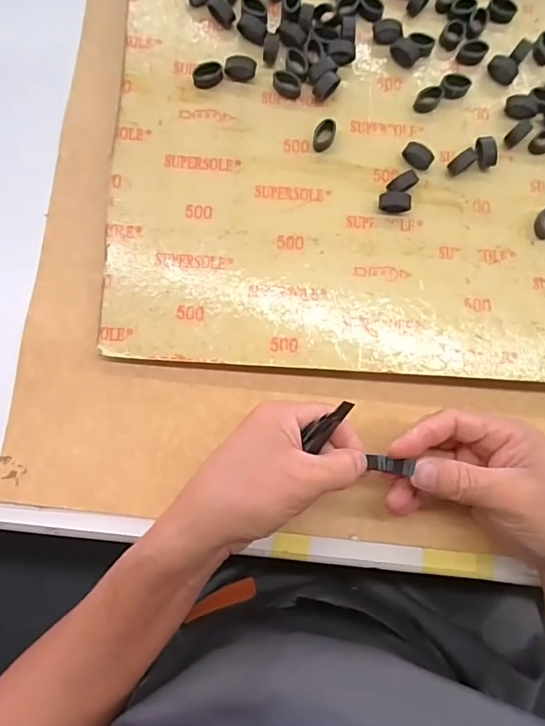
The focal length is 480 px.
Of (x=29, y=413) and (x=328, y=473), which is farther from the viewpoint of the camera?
(x=29, y=413)

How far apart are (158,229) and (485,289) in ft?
0.76

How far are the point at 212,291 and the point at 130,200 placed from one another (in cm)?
8.6

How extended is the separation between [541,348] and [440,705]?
0.746 feet

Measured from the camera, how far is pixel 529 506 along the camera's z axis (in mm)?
263

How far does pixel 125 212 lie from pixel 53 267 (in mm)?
67

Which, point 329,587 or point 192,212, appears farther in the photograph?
point 329,587

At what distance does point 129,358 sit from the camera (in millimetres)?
331

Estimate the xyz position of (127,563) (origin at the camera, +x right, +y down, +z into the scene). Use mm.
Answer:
(-78, 108, 259)

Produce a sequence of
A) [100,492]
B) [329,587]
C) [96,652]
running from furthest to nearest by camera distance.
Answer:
1. [329,587]
2. [100,492]
3. [96,652]

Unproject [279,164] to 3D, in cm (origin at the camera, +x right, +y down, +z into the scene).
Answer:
(0.5, -14.2, 34.6)

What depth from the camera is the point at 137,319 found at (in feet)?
1.09

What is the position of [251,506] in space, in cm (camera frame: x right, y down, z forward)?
(-1.1, 7.4, 25.1)

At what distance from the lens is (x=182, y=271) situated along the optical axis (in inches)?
13.19

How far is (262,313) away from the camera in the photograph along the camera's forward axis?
0.33m

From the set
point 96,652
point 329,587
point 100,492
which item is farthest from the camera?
point 329,587

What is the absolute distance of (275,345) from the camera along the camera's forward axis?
13.00 inches

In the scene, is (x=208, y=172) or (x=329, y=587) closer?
(x=208, y=172)

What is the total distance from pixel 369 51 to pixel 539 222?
0.18 metres

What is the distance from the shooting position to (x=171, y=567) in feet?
0.82

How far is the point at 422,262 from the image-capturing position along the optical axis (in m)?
0.34

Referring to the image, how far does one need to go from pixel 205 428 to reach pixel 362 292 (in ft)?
0.47

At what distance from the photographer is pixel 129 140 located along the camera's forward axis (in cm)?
34.4
